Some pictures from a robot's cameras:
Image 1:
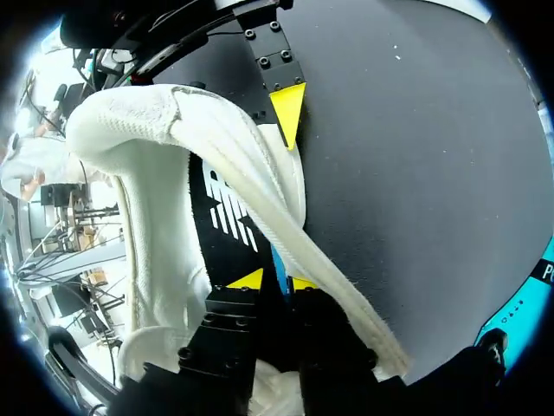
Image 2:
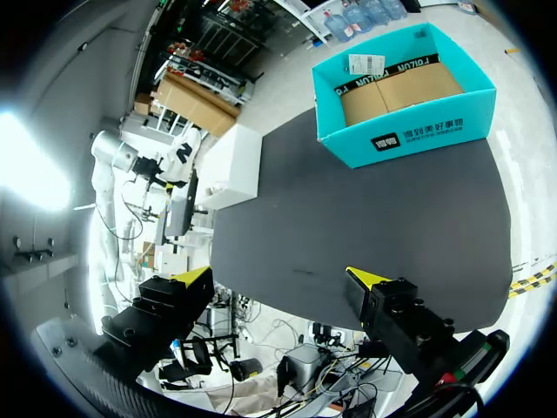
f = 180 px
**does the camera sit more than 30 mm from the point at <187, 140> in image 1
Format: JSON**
{"estimate": true}

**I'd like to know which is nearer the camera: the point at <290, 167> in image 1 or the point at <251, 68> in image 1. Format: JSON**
{"estimate": "point at <290, 167> in image 1"}

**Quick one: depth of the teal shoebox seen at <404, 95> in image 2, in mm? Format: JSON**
{"estimate_mm": 349}

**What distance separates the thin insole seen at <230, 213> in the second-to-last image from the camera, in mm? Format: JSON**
{"estimate_mm": 103}

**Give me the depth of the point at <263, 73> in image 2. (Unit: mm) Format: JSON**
{"estimate_mm": 3034}

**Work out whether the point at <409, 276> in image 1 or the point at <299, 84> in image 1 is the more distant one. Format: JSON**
{"estimate": "point at <409, 276> in image 1"}

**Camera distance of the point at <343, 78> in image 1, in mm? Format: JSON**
{"estimate_mm": 107}

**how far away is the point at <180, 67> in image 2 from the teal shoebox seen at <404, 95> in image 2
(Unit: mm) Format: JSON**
{"estimate_mm": 3473}

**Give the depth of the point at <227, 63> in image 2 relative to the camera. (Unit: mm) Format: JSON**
{"estimate_mm": 2913}

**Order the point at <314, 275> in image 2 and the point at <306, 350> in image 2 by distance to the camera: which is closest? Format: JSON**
{"estimate": "point at <314, 275> in image 2"}

